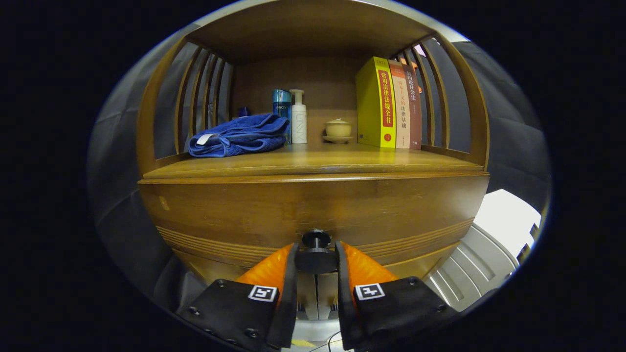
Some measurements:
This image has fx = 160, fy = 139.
- closest to cam between the surface at (203, 211) and the surface at (339, 81)? Reply in plain English.
- The surface at (203, 211) is closer.
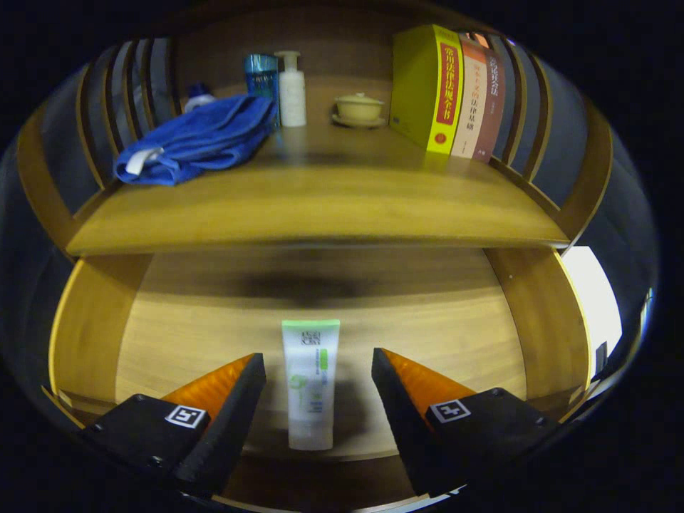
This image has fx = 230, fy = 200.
- closest to cam between the blue towel at pixel (197, 142) and the lid at pixel (360, 99)? Reply in plain English.
- The blue towel is closer.
